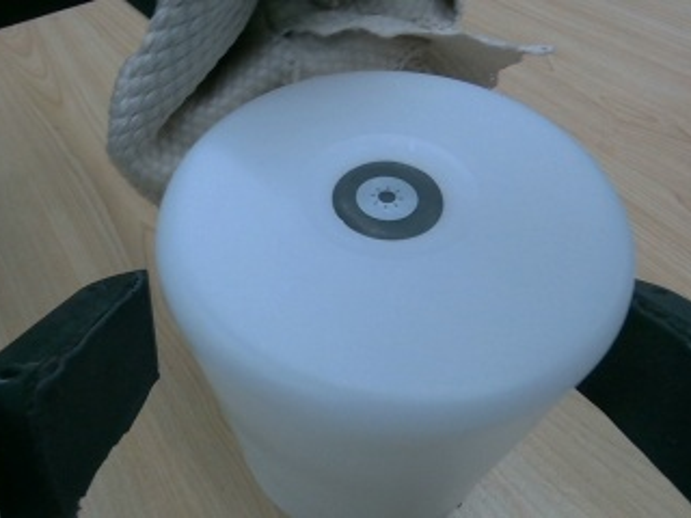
Distance (the spot at pixel (119, 283), the cylinder near (383, 301)) - 46mm
Distance (the spot at pixel (327, 452), the spot at pixel (214, 411)) - 132mm
Distance (the spot at pixel (508, 424), the spot at pixel (672, 104)) - 329mm
